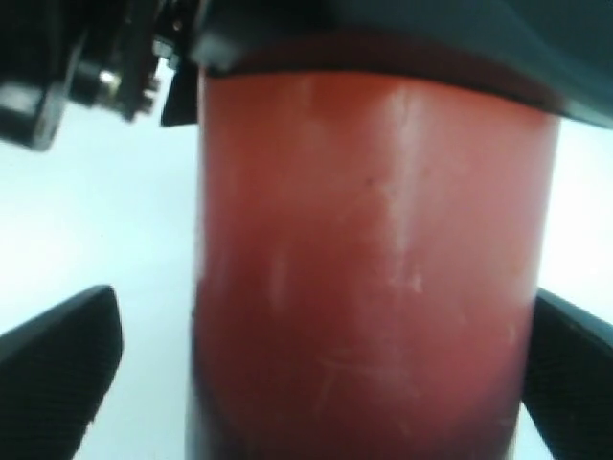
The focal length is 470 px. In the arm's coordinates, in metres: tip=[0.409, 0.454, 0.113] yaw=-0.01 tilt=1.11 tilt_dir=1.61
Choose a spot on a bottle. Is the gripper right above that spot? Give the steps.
Bottle: pixel (374, 258)
Where the gripper would land: (311, 343)
Error right in the picture ≈ 0.014 m
Error up in the picture ≈ -0.014 m (as if seen from straight overhead; perspective puts the point's pixel above the landing spot)
Picture right, in the arm's axes = (cos(yaw), sin(yaw)) = (cos(-0.01), sin(-0.01)) = (1.000, -0.010)
Picture up, in the arm's axes = (-sin(yaw), cos(yaw)) = (0.010, 1.000)
Move = error right × picture right + error up × picture up = 0.014 × (1.000, -0.010) + (-0.014) × (0.010, 1.000) = (0.014, -0.014) m
Goal = tip + move = (0.409, 0.454) + (0.014, -0.014) = (0.423, 0.440) m
Distance to move = √(0.014² + (-0.014)²) = 0.01980 m
Lined up (within 0.02 m)? 0.01980 < 0.02, so yes
